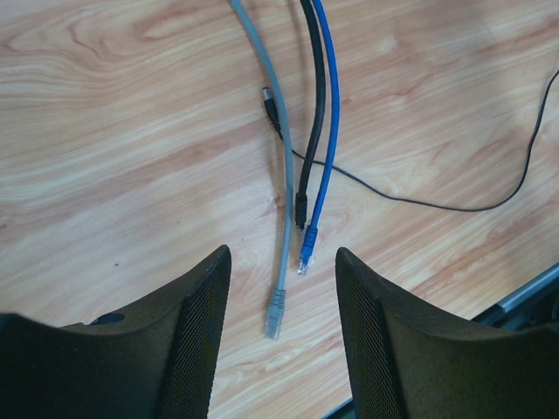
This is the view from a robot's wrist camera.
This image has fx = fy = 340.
Prompt: Need to know the nearer one: the surface at (240,97) or the surface at (358,346).
Response: The surface at (358,346)

Prompt: Need to know the nearer one: the surface at (399,356) or the surface at (221,216).
Response: The surface at (399,356)

Prompt: Need to know the nearer one: the surface at (328,182) or the surface at (494,134).
Response: The surface at (328,182)

Prompt: Tell me how far it is between the surface at (221,216) and the surface at (366,175). I need it in cm.
Response: 13.4 cm

Prompt: Estimate the distance between the camera and the surface at (366,175). I need it in cm.
Response: 30.8 cm

